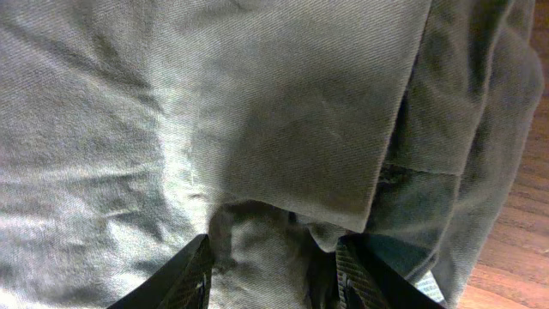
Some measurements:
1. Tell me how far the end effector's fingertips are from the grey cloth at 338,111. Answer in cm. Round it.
5 centimeters
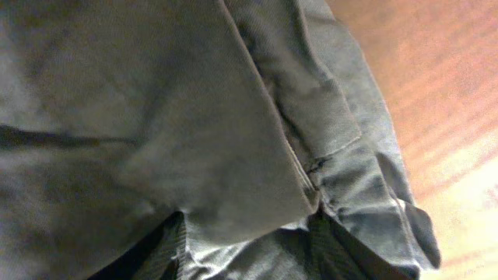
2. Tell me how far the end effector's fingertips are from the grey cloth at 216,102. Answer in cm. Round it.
5 centimeters
